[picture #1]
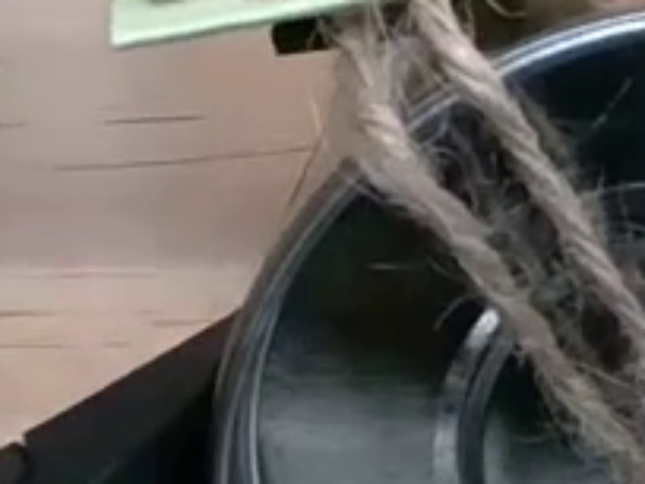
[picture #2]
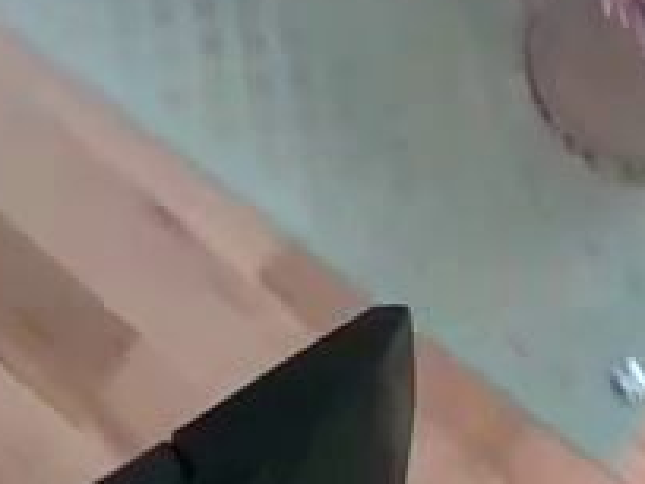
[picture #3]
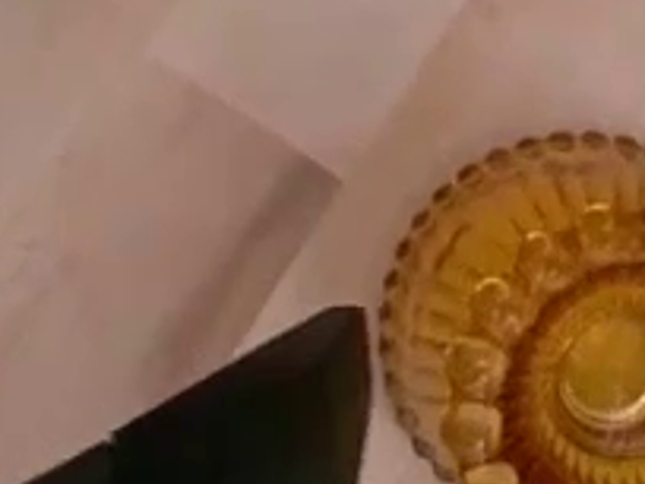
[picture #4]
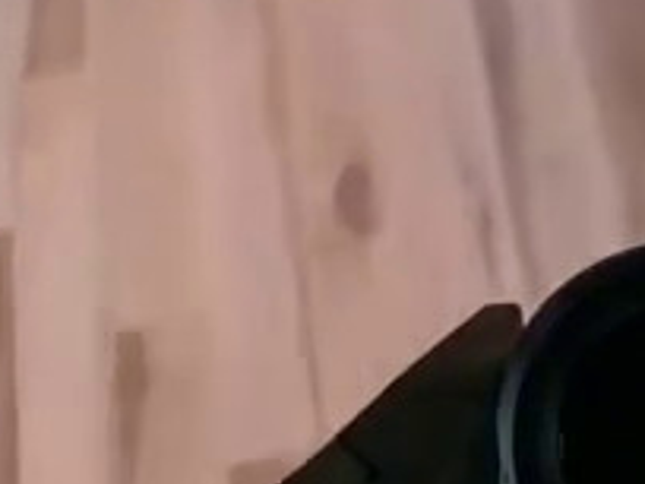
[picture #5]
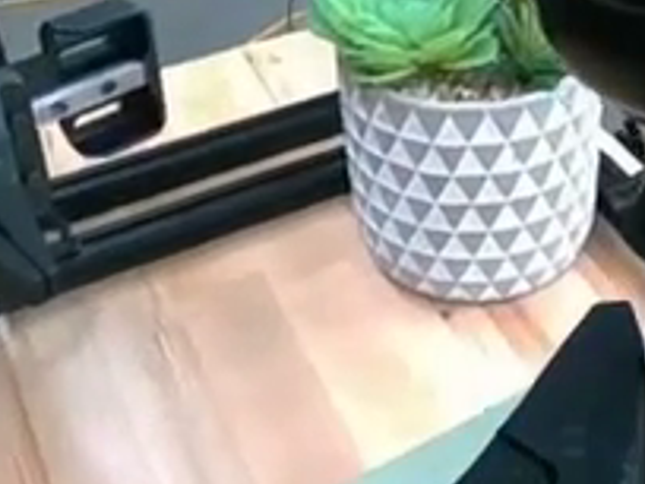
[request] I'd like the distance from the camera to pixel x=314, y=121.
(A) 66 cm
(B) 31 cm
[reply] A
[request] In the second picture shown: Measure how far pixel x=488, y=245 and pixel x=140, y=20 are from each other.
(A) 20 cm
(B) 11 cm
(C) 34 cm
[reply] B
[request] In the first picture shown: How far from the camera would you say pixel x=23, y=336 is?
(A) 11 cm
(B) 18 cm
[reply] B
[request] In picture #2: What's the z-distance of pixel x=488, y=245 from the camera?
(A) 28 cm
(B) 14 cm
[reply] A
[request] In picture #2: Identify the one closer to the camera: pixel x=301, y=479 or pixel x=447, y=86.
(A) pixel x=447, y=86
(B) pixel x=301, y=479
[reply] B
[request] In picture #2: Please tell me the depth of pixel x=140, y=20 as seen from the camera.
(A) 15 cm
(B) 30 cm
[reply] B
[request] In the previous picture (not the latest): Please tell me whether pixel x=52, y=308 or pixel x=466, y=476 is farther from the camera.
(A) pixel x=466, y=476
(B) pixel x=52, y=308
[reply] B
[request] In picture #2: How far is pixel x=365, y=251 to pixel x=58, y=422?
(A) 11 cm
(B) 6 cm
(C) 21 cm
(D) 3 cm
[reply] C
